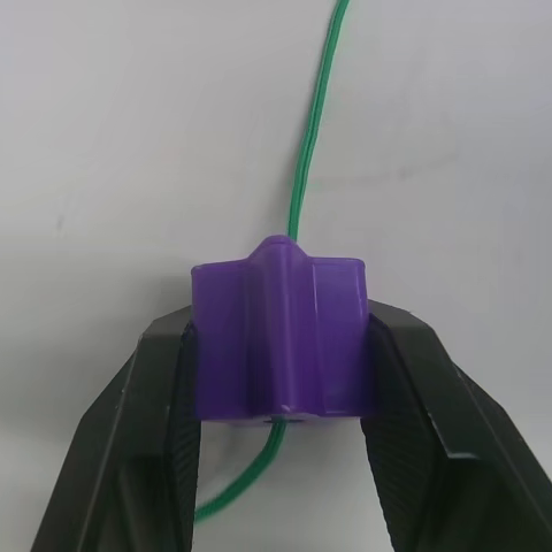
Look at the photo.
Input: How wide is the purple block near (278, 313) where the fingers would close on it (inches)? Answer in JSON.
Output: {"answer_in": 1.2}
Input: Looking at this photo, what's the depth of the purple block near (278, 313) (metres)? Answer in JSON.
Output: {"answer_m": 0.074}
